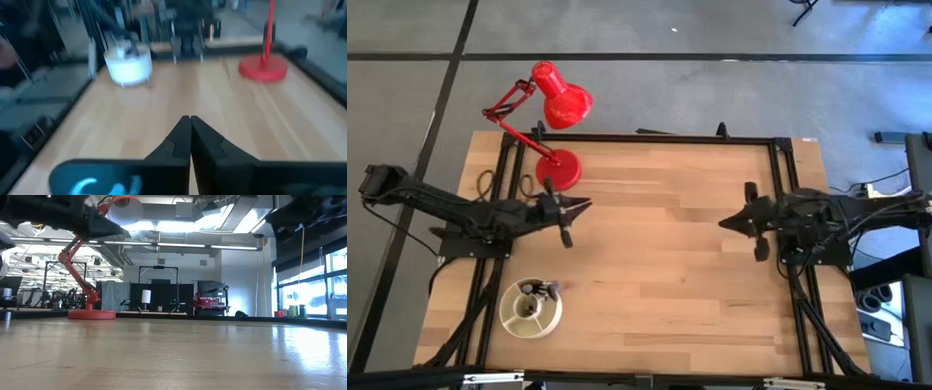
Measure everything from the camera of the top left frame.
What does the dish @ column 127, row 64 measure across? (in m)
0.139m.
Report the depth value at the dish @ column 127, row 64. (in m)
0.511m.
